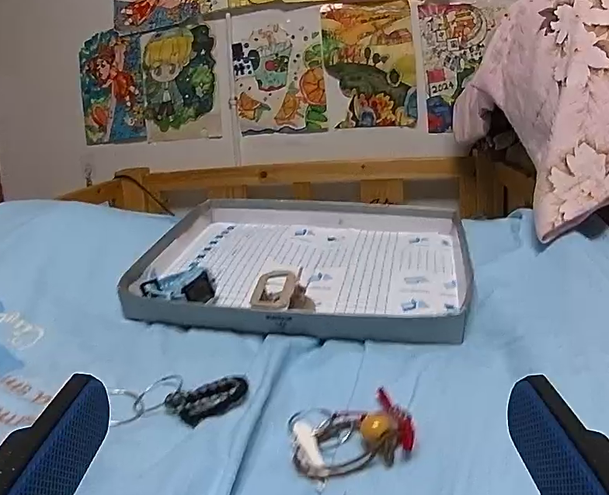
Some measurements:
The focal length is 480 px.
Q: The spot at [1, 182]: less than 7.3 ft from camera?
A: yes
Q: Length of the straight line joining the spot at [266, 181] and the spot at [60, 172] (feet)? Just the number.
A: 2.5
Q: Let me know whether the spot at [266, 181] is farther from the camera than 2 ft.
A: yes
